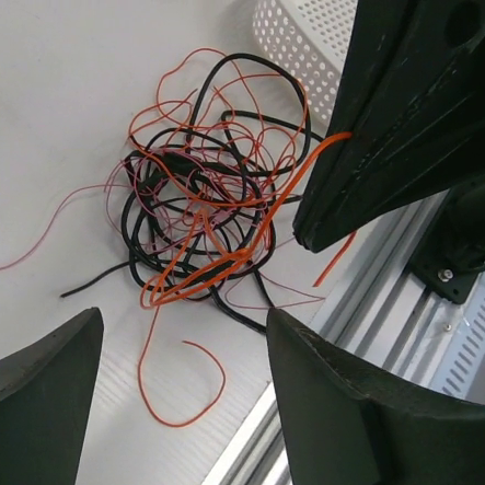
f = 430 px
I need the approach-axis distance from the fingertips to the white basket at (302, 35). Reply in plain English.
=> Along the tool axis, the white basket at (302, 35) sits beyond the tool tip by 343 mm.
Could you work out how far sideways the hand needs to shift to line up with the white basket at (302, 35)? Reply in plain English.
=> For the fingers to line up with the white basket at (302, 35), the hand should shift 109 mm right.
